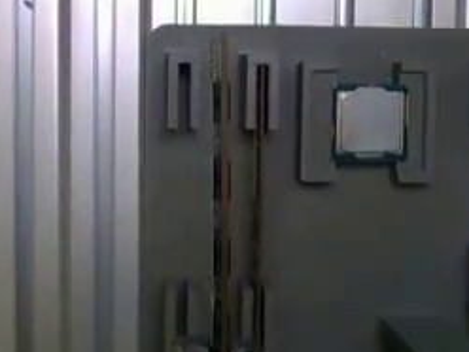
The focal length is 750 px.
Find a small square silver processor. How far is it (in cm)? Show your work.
Location: (371, 114)
Edges: (370, 86), (370, 161)
Apparent size = 161 - 86 = 75 px
Actual size ≈ 3.6 cm
Depth = focal length · actual size / apparent size = 750 · 3.6 / 75 = 36.0 cm
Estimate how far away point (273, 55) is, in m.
0.338
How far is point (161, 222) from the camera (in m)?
0.362
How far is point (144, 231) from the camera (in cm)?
36.5
